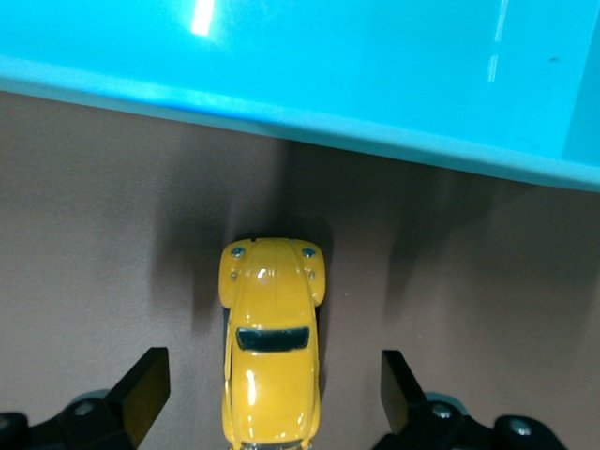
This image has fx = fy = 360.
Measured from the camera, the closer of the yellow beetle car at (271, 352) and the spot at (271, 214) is the yellow beetle car at (271, 352).
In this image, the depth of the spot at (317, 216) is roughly 7.0 inches.
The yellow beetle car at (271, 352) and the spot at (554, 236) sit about 6.3 inches from each other.
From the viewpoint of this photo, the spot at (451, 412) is 4.0 inches away.
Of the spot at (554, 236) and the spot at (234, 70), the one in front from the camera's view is the spot at (234, 70).
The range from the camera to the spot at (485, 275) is 7.4 inches.
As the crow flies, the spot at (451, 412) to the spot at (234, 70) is 6.1 inches.
